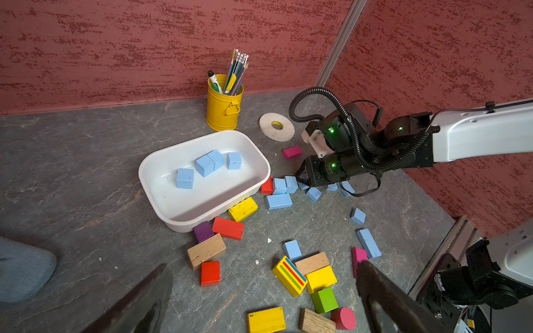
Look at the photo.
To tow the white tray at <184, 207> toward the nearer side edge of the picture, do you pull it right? no
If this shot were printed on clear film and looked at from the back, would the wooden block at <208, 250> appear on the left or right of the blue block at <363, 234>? right
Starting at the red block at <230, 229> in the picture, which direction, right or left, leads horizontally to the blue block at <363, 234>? right
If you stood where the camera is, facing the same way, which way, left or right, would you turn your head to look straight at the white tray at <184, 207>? left
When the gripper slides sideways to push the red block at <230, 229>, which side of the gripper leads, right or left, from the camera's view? left
